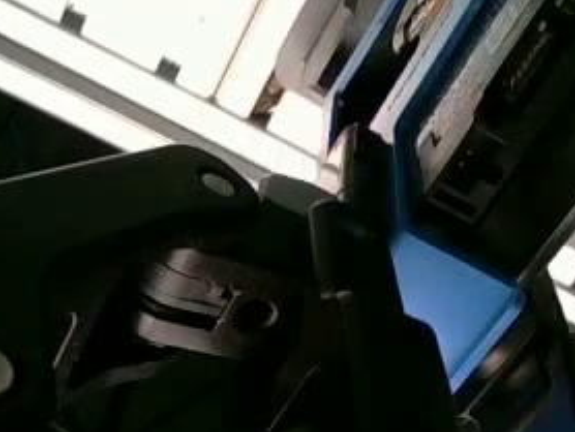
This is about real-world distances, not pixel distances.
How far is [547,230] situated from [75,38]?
24.7 cm

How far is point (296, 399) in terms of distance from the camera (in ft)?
0.314

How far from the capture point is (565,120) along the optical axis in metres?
0.121

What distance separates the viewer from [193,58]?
12.89 inches

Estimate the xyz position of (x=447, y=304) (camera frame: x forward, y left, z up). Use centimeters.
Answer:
(12.6, -2.5, -1.4)

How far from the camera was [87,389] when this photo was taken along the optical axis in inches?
3.84

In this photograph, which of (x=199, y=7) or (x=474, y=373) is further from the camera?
(x=199, y=7)

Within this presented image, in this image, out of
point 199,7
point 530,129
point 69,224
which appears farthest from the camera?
point 199,7

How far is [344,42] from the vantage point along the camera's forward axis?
302 mm

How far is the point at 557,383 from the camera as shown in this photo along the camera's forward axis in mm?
116

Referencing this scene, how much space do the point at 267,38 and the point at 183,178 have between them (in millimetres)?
220

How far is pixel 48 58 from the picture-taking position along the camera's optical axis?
335 millimetres

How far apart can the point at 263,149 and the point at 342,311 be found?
0.250 m

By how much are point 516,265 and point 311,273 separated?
36 millimetres

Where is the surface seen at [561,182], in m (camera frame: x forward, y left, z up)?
(0.122, -0.042, 0.005)

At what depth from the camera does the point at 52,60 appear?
0.335 metres

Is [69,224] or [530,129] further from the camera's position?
[530,129]

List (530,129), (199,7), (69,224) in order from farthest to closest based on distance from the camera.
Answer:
(199,7)
(530,129)
(69,224)

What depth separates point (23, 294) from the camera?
3.12 inches

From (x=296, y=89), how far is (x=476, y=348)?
20.6cm

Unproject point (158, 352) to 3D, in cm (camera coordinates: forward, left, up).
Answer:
(10.7, 1.7, -1.8)

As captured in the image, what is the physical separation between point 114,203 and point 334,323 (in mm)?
30
